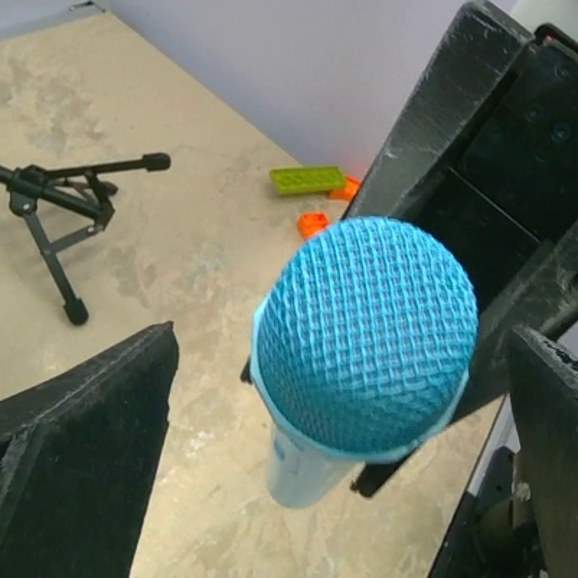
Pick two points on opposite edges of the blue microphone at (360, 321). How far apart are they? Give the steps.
True size ≈ 4.7 cm
Edges: (345, 220), (382, 461)
Size in pixels = sqrt((382 - 345)^2 + (461 - 220)^2) = 244 px
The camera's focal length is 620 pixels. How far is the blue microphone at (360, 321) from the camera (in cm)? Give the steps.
Depth = focal length * true size / size in pixels = 620 * 4.7 / 244 = 11.9 cm
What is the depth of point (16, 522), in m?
0.079
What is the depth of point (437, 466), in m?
0.610
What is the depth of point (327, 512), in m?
0.531
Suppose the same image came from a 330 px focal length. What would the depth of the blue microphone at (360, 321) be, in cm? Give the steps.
Depth = focal length * true size / size in pixels = 330 * 4.7 / 244 = 6.4 cm
